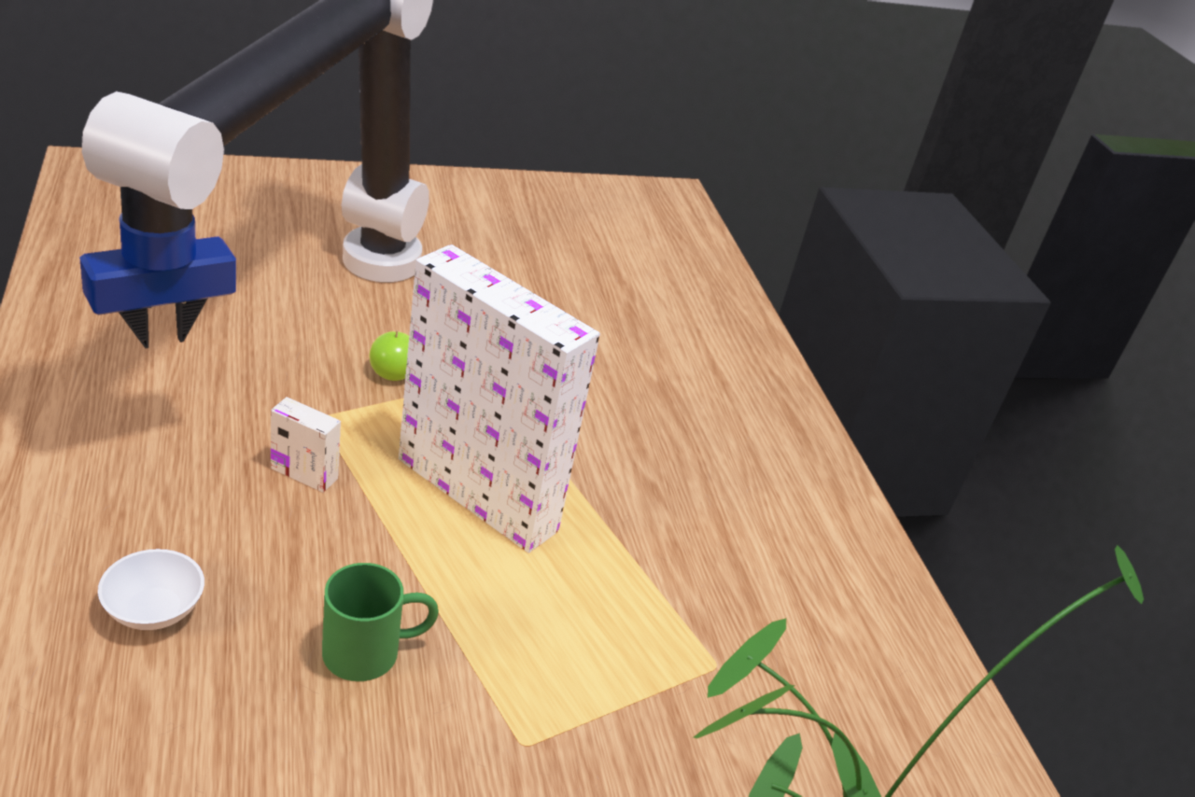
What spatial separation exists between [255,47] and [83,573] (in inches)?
22.19

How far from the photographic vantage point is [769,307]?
178.9 cm

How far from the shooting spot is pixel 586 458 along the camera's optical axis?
143.3cm

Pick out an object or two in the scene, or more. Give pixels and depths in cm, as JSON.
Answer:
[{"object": "box", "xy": [304, 444], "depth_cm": 127.8}]

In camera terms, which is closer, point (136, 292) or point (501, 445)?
point (136, 292)

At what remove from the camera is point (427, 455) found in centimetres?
133.1

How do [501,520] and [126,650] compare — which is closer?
[126,650]

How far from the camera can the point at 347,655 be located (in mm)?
1093

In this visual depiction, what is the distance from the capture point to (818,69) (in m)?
5.048

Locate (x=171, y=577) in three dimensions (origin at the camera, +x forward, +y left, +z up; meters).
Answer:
(1.161, 0.425, -0.178)

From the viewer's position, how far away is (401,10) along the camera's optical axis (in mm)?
1379

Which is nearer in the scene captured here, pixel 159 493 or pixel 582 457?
pixel 159 493

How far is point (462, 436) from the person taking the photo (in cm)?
127.5

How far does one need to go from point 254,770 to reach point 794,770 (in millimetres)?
473

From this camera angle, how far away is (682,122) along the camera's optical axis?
4355 millimetres

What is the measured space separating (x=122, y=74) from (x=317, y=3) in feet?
9.636

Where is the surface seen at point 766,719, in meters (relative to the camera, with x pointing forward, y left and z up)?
(1.163, -0.168, -0.320)

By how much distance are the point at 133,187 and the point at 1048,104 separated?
10.067 ft
